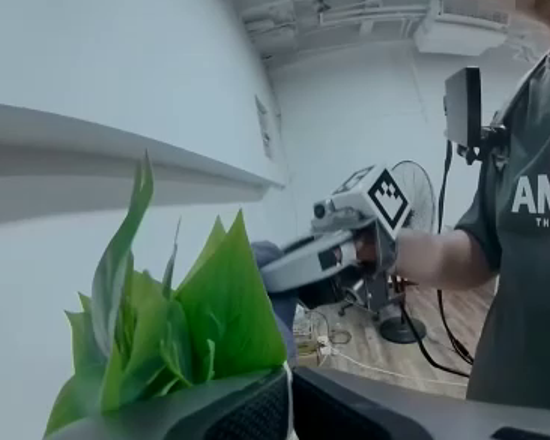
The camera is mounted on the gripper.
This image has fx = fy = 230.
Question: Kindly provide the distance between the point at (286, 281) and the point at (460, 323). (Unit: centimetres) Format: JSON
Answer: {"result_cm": 244.5}

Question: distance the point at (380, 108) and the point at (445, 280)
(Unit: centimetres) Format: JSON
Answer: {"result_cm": 278.6}

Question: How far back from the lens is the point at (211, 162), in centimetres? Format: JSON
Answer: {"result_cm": 99.1}

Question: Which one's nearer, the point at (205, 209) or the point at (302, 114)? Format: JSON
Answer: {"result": "point at (205, 209)"}

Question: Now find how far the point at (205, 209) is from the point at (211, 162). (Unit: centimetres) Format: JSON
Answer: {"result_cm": 24.8}

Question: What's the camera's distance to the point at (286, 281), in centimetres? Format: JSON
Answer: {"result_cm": 18.8}

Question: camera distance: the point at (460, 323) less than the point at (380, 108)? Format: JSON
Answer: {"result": true}

